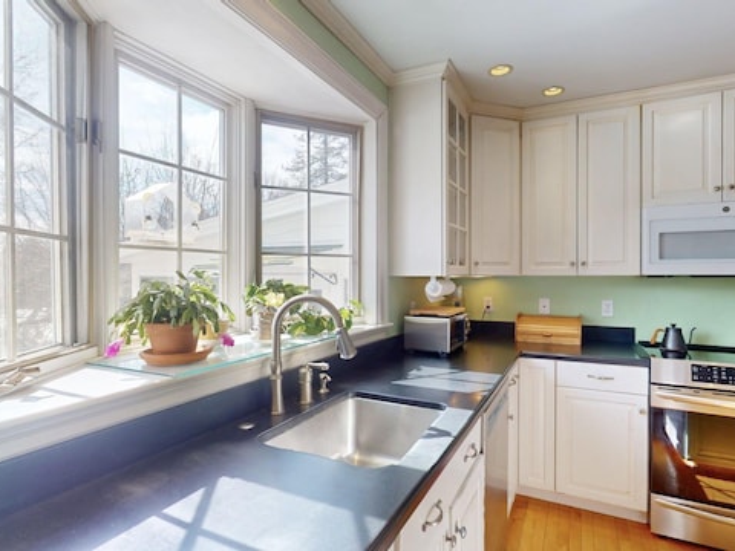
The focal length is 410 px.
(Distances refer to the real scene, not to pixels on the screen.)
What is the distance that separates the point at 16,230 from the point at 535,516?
98.1 inches

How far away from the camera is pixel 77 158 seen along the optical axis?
1.17m

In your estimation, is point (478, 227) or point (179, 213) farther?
point (478, 227)

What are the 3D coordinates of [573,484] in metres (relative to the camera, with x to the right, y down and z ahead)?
(1.12, 1.13, 2.15)

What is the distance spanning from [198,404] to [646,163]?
2.60m

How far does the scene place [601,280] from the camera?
2.64 metres

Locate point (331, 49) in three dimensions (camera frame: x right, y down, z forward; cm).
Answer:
(-15, -95, 171)

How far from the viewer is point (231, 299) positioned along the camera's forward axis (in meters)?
1.75

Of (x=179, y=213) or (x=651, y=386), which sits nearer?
(x=179, y=213)

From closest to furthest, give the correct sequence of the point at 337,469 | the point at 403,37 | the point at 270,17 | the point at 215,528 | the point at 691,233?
the point at 215,528
the point at 337,469
the point at 270,17
the point at 403,37
the point at 691,233

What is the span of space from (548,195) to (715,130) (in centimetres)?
89

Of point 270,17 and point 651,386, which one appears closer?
point 270,17

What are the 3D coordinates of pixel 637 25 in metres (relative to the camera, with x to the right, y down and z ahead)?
(1.16, -1.07, 1.70)

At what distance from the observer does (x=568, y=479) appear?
2.17 meters

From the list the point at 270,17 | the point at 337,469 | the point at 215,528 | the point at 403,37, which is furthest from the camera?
the point at 403,37

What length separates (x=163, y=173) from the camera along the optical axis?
144 cm

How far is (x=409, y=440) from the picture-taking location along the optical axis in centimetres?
140

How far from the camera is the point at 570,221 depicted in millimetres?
2484

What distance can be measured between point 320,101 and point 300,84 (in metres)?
0.18

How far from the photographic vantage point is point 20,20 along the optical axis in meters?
1.00

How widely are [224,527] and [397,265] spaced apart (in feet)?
5.41

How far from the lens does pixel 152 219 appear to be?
140 centimetres

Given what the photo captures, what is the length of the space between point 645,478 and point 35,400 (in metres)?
2.50
